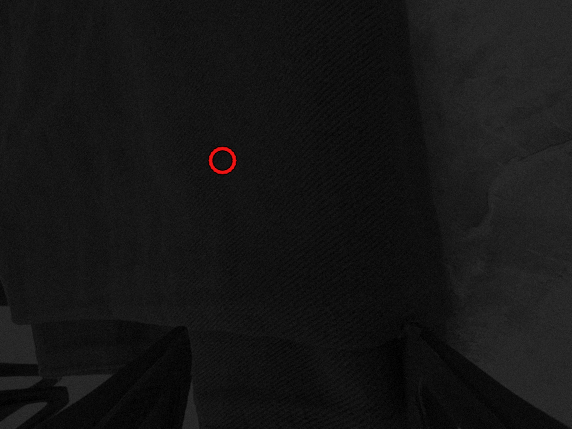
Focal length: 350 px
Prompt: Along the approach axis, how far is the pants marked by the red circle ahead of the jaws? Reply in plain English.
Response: It's 1.8 inches.

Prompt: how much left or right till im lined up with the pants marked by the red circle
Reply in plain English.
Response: Just about 1.0 inches to the left.

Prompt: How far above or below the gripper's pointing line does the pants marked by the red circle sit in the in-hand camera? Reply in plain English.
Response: The pants marked by the red circle is 1.5 inches up.

